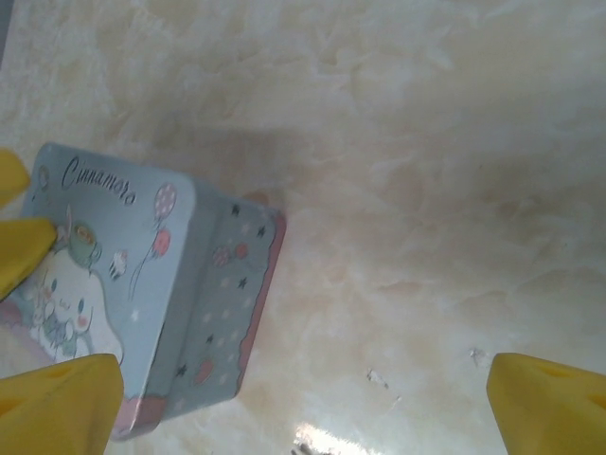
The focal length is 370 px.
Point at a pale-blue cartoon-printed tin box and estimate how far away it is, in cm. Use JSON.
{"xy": [154, 275], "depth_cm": 17.2}
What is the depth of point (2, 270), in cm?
21.0
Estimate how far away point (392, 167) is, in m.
0.20
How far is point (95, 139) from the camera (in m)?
0.37
